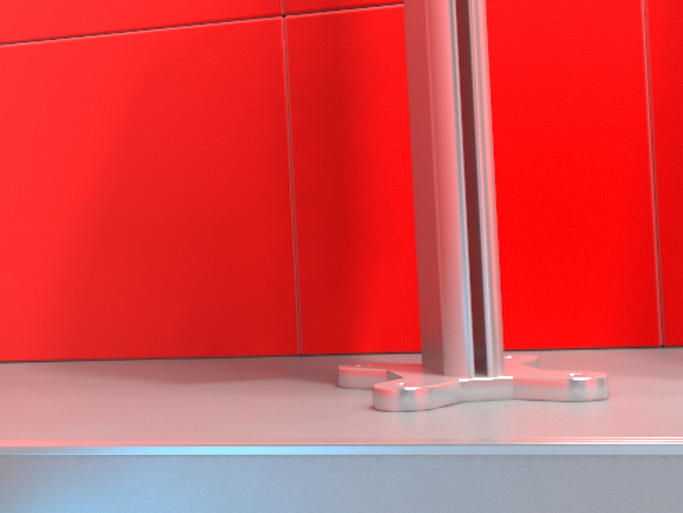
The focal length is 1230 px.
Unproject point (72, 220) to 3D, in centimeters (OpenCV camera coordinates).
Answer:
(-41, -6, 186)

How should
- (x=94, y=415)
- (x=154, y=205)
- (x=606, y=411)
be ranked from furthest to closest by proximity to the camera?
(x=154, y=205), (x=94, y=415), (x=606, y=411)

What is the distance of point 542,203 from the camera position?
1737 millimetres

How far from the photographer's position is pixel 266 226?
1.81m

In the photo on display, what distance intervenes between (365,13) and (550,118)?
302mm

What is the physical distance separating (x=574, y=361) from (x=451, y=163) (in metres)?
0.44

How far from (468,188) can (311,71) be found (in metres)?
0.57

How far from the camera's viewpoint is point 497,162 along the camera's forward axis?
1.75 metres

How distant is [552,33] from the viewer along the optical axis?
1.73 meters

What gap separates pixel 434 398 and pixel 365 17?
761 mm

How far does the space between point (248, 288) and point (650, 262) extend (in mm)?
563

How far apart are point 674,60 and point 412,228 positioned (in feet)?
1.37

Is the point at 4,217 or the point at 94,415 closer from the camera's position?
the point at 94,415

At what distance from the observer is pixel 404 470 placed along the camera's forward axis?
98 cm

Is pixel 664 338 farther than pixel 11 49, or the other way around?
pixel 11 49

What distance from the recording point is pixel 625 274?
1720 mm

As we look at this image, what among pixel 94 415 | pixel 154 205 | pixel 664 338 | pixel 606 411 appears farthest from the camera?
pixel 154 205

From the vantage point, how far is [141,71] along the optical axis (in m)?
1.84

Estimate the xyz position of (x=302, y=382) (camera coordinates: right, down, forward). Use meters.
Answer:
(-0.05, 0.15, 1.46)

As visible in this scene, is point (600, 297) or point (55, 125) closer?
point (600, 297)

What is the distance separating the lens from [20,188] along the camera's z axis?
187 centimetres

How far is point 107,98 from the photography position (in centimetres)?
185

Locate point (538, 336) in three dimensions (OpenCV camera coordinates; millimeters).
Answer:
(270, 111, 1741)
